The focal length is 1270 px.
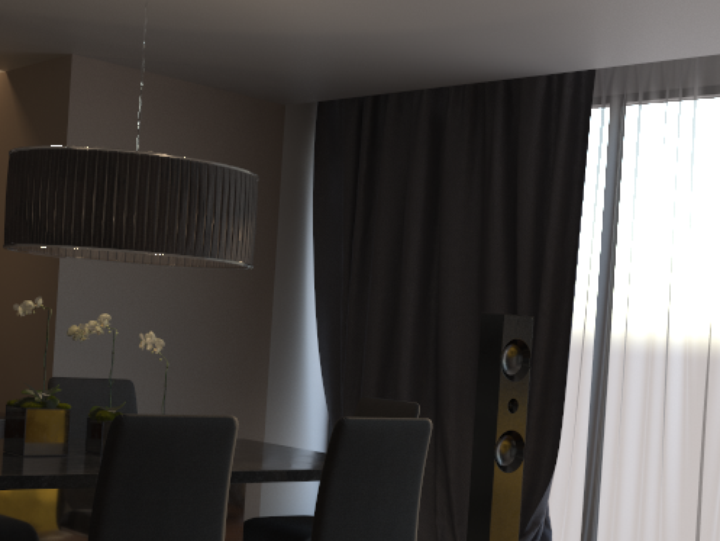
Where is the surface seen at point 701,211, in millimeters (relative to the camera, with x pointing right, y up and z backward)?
(1603, 282, -5884)

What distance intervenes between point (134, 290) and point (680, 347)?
282 cm

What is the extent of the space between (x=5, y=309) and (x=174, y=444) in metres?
3.85

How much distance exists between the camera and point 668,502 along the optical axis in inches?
229

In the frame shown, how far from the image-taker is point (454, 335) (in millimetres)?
6668

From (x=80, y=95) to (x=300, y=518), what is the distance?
2714 millimetres

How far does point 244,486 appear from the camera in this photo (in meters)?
4.56

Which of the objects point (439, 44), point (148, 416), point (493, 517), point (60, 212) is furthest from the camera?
point (439, 44)

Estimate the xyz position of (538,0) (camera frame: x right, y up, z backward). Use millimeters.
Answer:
(671, 1005, -4808)

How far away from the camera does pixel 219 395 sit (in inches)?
281

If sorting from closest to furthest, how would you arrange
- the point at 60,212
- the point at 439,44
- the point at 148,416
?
the point at 148,416
the point at 60,212
the point at 439,44

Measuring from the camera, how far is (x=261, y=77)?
22.1 feet

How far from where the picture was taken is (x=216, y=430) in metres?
3.45

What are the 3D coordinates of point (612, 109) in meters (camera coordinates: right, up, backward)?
(1.25, 0.79, -6.27)

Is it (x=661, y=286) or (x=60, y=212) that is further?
(x=661, y=286)

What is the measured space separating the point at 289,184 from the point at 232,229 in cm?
330

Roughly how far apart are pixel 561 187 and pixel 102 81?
7.76ft

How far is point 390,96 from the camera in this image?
23.4 ft

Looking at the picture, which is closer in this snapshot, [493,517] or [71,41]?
[493,517]

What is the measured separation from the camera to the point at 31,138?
6.87 meters

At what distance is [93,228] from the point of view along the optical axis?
399 cm

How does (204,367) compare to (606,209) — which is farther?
(204,367)

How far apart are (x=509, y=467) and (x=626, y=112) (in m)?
3.77
